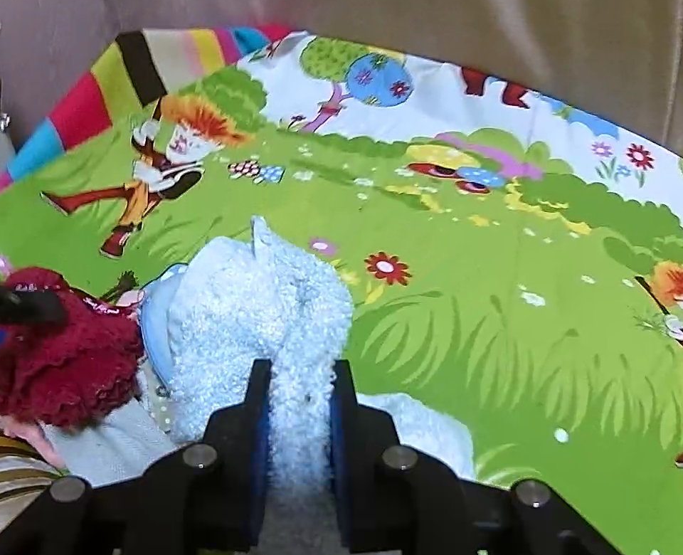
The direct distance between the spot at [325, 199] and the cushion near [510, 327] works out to 0.210 m.
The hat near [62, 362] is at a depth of 0.187 m.
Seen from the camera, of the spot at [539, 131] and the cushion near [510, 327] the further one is the spot at [539, 131].
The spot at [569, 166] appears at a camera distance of 0.509 m.
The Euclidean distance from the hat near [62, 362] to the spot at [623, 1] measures 0.624 m.
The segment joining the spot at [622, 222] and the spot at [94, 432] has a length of 0.544 m.
